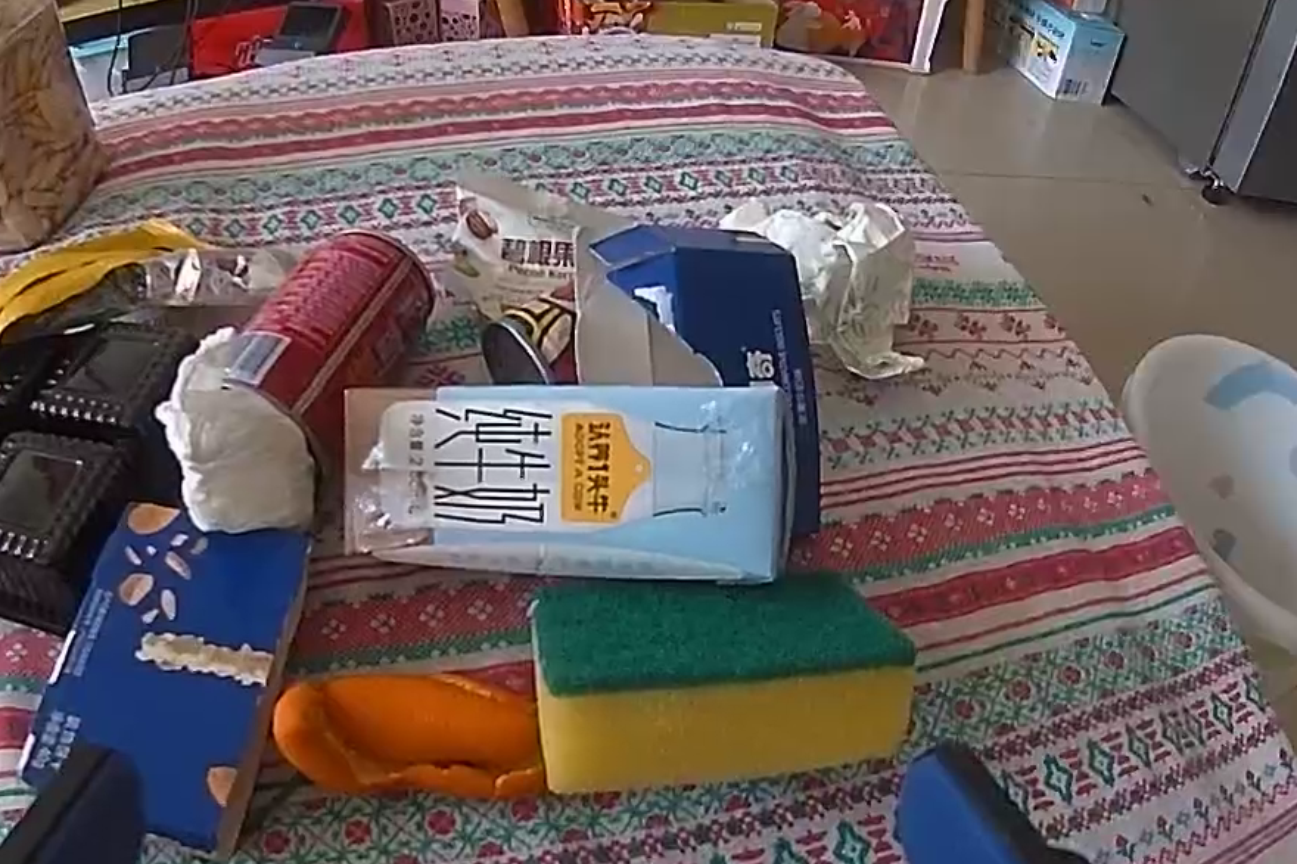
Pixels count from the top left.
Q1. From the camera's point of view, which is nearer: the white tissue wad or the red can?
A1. the white tissue wad

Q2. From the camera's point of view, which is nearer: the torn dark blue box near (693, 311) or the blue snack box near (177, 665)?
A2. the blue snack box

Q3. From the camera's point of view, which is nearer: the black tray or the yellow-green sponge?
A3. the yellow-green sponge

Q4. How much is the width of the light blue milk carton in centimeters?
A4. 4.7 cm

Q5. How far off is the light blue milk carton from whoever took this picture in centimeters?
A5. 22.7 cm

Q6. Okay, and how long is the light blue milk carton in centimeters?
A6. 11.5 cm

